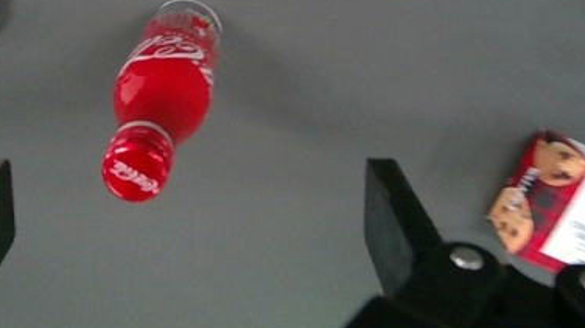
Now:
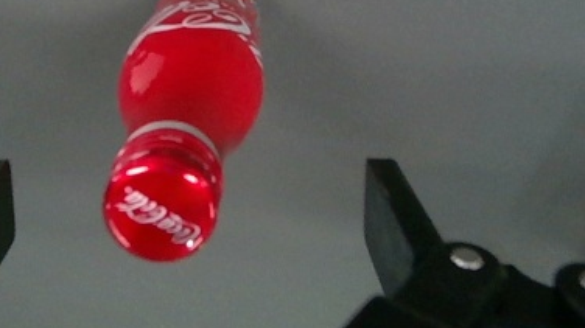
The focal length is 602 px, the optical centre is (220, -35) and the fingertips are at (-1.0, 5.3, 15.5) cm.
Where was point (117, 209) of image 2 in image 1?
[109, 171]
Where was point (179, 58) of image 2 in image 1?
[152, 79]
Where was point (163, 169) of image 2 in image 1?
[136, 149]
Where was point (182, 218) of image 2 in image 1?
[147, 176]
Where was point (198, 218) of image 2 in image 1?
[156, 176]
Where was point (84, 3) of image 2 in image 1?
[89, 29]
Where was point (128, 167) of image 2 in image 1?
[116, 148]
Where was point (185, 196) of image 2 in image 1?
[149, 164]
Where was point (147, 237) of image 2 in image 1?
[126, 187]
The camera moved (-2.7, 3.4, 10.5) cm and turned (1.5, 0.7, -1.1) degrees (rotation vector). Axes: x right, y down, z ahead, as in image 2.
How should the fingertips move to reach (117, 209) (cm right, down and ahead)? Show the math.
Match in image 1: (109, 171)
Lens distortion: small, but the point shifts too little to triangulate reliably
Estimated depth ≈ 14.8 cm
Right of the camera = (x − centre x) × depth ÷ focal length = (117 − 220) × 14.8 ÷ 602 = -2.5 cm
Down from the camera = (y − centre y) × depth ÷ focal length = (209 − (-35)) × 14.8 ÷ 602 = 6.0 cm
From the fingertips = (right, down, depth) − fingertips = (-2.5, 6.0, 14.8) − (-1.0, 5.3, 15.5) = (-1.5, 0.7, -0.7) cm
Would closing now pinch that exact spot? yes
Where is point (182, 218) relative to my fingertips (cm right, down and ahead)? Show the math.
Match in image 1: (147, 176)
Lens distortion: too large to triangulate
Estimated depth ≈ 14.7 cm
Right of the camera = (x − centre x) × depth ÷ focal length = (182 − 220) × 14.7 ÷ 602 = -0.9 cm
Down from the camera = (y − centre y) × depth ÷ focal length = (218 − (-35)) × 14.7 ÷ 602 = 6.2 cm
From the fingertips = (right, down, depth) − fingertips = (-0.9, 6.2, 14.7) − (-1.0, 5.3, 15.5) = (0.1, 0.9, -0.8) cm
Would closing now pinch that exact spot? yes
